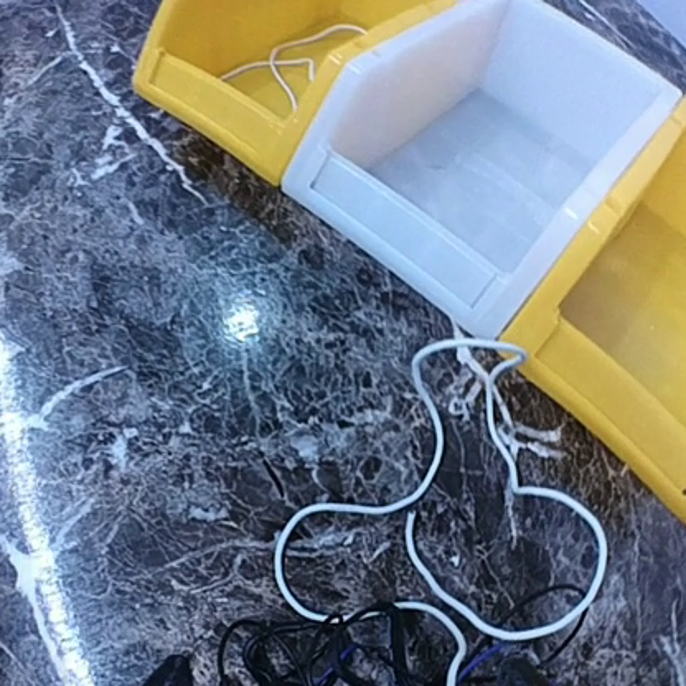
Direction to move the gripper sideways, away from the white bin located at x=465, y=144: left.
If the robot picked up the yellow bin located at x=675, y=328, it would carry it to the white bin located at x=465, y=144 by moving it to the left in the frame.
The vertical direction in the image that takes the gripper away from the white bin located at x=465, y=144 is down.
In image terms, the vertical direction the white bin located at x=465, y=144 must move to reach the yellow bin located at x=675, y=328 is down.
